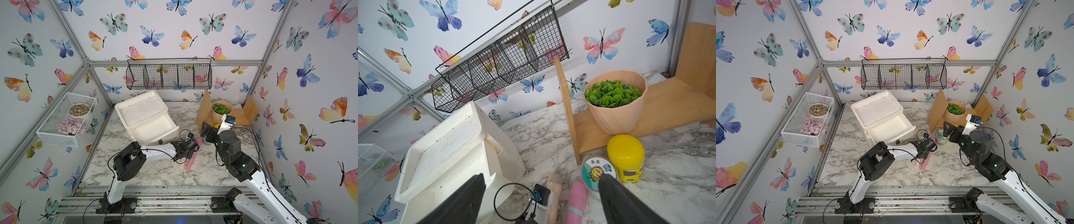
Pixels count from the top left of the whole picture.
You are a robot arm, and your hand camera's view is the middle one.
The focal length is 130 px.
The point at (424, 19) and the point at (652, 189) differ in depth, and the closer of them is the point at (652, 189).
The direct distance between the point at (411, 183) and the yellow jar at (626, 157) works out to 566 millimetres.
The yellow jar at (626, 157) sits 275 millimetres from the camera.
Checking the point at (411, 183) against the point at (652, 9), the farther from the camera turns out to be the point at (652, 9).
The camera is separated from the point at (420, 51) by 554 millimetres.
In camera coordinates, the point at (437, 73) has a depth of 618 millimetres.
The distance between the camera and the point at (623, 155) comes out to 279 millimetres.
